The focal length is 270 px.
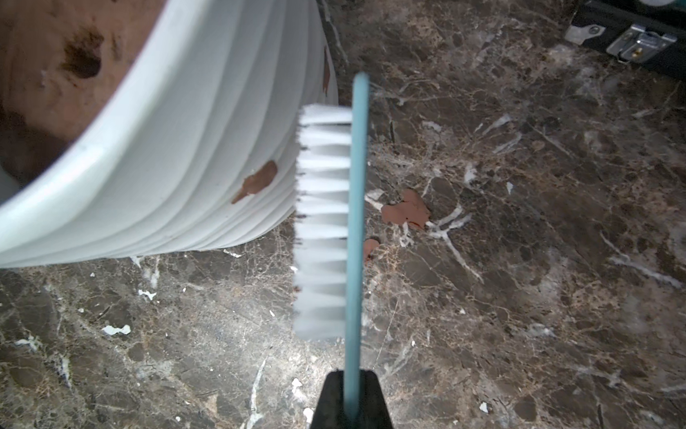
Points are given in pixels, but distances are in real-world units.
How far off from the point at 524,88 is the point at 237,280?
0.279 metres

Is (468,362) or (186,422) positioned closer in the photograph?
(468,362)

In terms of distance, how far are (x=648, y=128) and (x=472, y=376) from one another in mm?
216

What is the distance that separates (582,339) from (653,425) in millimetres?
68

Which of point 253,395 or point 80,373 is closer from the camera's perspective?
point 253,395

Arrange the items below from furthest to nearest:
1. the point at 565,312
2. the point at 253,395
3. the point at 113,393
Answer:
the point at 113,393
the point at 253,395
the point at 565,312

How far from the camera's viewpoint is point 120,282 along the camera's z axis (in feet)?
0.850

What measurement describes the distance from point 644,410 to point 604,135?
0.613 ft

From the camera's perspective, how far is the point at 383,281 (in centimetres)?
22.3

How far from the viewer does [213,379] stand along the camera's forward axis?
0.782ft

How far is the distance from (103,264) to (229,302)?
13.2cm

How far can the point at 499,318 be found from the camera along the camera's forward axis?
0.679 ft

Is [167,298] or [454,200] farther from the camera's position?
[167,298]

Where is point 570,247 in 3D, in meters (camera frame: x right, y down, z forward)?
(0.171, 0.024, 0.203)

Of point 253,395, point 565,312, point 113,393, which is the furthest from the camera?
point 113,393

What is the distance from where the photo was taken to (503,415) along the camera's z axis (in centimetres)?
20.1

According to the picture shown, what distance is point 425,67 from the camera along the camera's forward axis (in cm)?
23.1

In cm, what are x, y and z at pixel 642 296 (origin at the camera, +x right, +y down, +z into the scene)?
(21.6, 5.5, 19.3)

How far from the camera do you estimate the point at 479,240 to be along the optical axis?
0.701ft

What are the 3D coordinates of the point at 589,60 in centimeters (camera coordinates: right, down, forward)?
(18.9, -10.9, 21.1)

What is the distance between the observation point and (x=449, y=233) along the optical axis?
21.8cm

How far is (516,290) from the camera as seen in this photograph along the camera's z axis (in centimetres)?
20.7

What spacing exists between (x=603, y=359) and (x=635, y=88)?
18.8 centimetres
